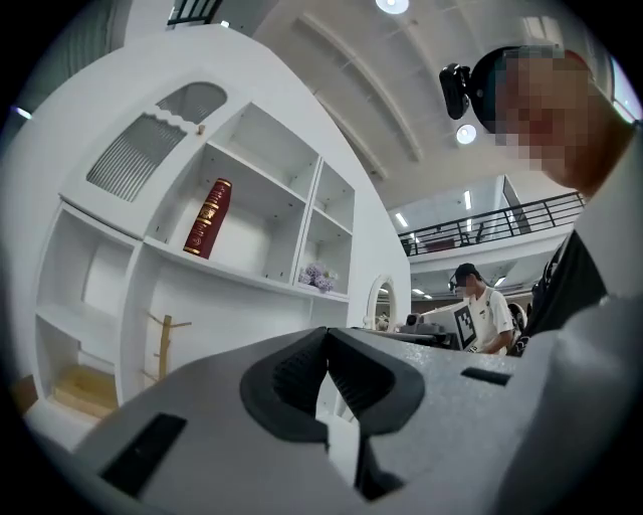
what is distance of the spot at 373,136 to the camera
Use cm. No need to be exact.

396 centimeters.

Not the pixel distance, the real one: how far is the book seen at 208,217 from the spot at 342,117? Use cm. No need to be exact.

527 centimeters.

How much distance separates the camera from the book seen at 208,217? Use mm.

319 millimeters.

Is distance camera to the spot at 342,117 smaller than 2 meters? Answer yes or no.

No.

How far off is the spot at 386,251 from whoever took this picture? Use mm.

1642 millimeters.

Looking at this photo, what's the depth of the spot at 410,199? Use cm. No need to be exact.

477 centimeters.

